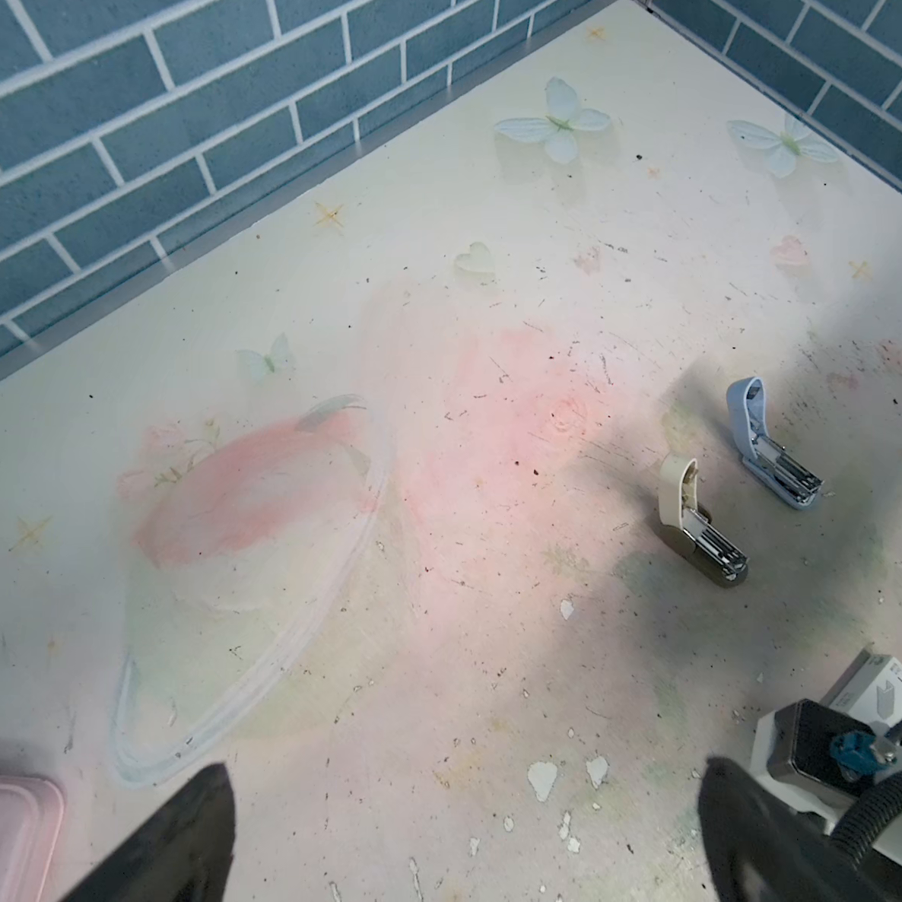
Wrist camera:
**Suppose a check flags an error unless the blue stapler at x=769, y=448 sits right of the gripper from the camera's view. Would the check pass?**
yes

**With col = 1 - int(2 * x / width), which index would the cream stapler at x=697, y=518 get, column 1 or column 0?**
column 0

